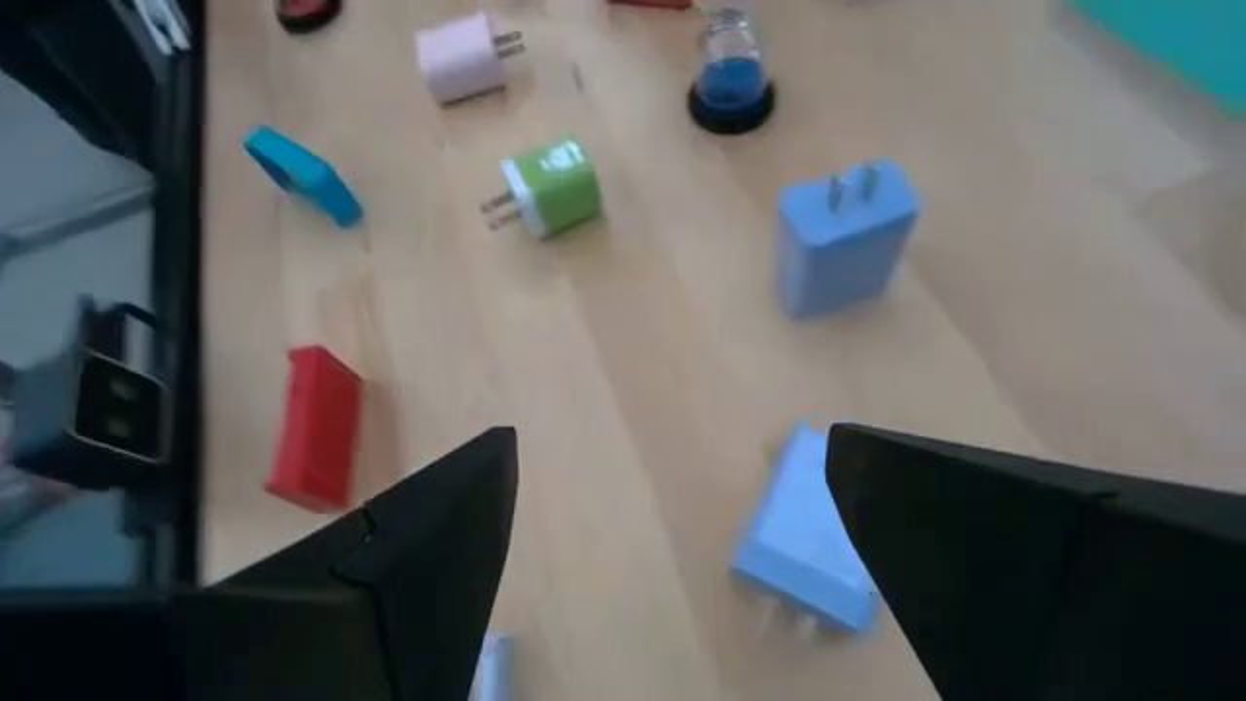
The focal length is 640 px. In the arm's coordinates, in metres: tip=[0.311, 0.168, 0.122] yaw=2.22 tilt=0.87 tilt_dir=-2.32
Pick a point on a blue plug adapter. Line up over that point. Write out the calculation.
Blue plug adapter: at (803, 536)
Where the gripper would land: (726, 575)
Gap right in the image ≈ 0.026 m
Gap up in the image ≈ 0.008 m
Image right, in the arm's axes = (cos(yaw), sin(yaw)) = (cos(2.22), sin(2.22)) = (-0.605, 0.797)
Image up, in the arm's axes = (-sin(yaw), cos(yaw)) = (-0.797, -0.605)
Move = gap right × image right + gap up × image up = 0.026 × (-0.605, 0.797) + 0.008 × (-0.797, -0.605) = (-0.022, 0.016) m
New position = tip + move = (0.311, 0.168) + (-0.022, 0.016) = (0.289, 0.184) m
Length of the move = √((-0.022)² + 0.016²) = 0.027 m
Lined up already (within 0.02 m)? 0.027 ≥ 0.02, so no
